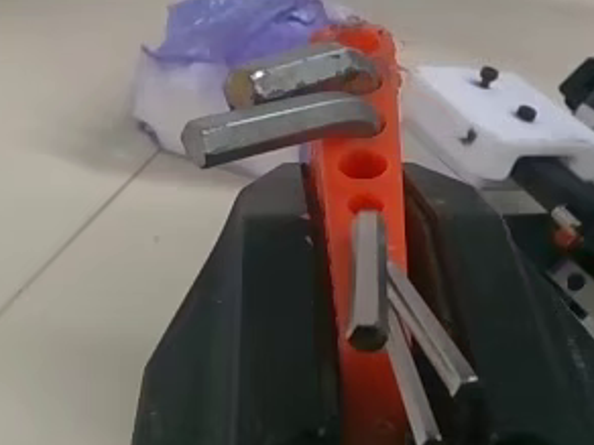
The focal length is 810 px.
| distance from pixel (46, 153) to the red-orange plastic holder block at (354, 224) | 33.6 centimeters |
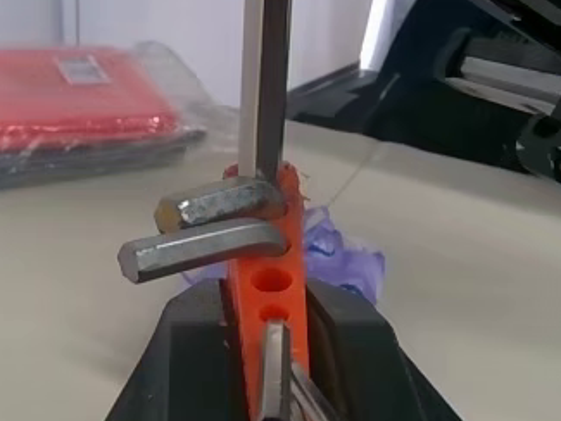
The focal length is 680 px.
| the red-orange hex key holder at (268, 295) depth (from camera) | 7.9 centimeters |
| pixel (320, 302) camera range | 8.6 centimeters |
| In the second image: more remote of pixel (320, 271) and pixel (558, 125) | pixel (320, 271) |
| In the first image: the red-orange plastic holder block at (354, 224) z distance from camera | 7.7 centimeters |
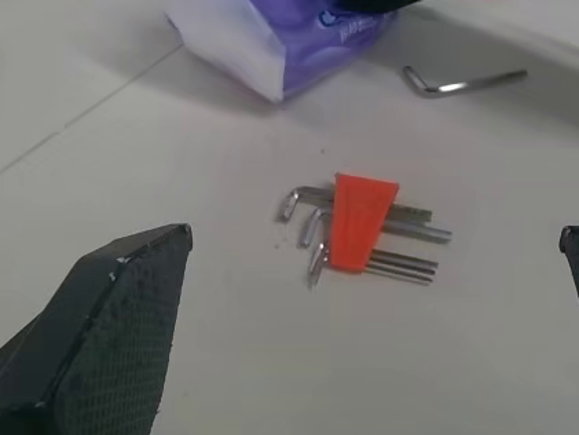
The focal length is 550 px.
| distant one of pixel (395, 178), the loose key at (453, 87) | the loose key at (453, 87) |
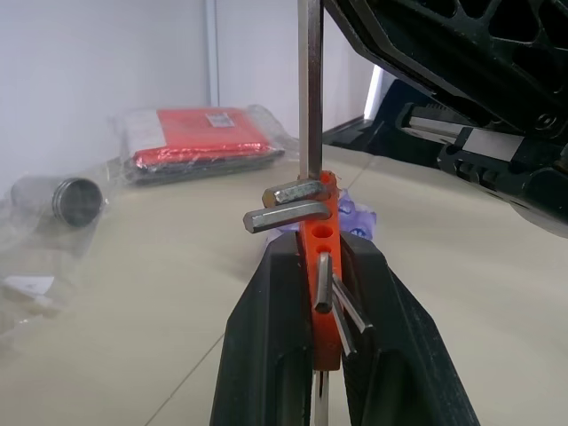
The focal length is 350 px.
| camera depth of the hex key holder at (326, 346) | 6.9 centimeters |
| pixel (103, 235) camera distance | 39.3 centimeters |
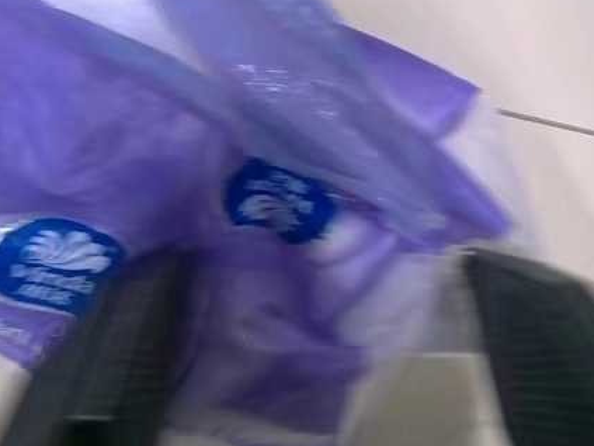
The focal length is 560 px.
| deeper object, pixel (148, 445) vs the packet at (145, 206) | the packet at (145, 206) |
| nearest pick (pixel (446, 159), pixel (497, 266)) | pixel (497, 266) |
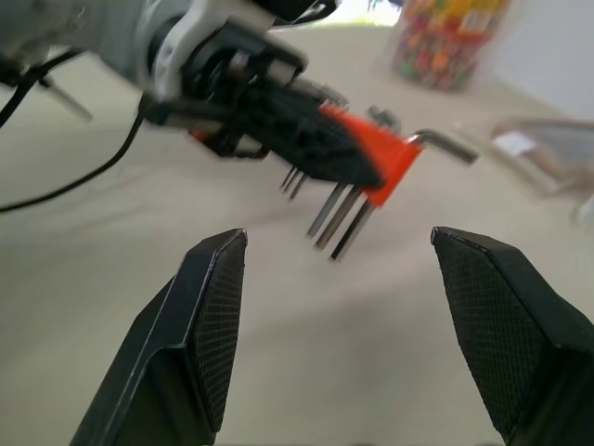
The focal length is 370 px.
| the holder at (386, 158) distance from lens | 16.2 centimeters |
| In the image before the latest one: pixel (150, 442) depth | 6.9 centimeters |
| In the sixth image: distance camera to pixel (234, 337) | 8.1 centimeters |
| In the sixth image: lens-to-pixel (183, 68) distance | 17.6 centimeters |
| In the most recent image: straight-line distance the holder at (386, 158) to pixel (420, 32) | 47.3 centimeters |
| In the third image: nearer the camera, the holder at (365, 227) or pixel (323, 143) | the holder at (365, 227) |
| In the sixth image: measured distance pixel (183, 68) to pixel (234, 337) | 14.4 centimeters |
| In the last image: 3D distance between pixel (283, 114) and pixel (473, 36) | 53.2 centimeters |
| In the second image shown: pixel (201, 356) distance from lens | 7.4 centimeters |
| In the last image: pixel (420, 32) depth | 53.5 centimeters |
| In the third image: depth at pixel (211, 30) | 28.0 centimeters |
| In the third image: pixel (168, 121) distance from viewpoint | 28.0 centimeters |
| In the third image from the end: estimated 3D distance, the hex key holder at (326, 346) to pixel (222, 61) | 101.4 centimeters |
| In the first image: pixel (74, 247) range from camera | 34.0 centimeters |
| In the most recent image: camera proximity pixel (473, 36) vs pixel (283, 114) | pixel (283, 114) |
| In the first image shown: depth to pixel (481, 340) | 6.6 centimeters |
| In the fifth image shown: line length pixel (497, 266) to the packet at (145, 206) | 5.7 centimeters |
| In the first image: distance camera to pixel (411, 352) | 6.9 centimeters |
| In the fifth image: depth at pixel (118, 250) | 8.7 centimeters |
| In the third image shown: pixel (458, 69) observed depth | 30.5 centimeters |
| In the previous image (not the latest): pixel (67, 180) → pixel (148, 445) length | 4.4 centimeters |
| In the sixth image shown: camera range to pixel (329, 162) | 16.6 centimeters |
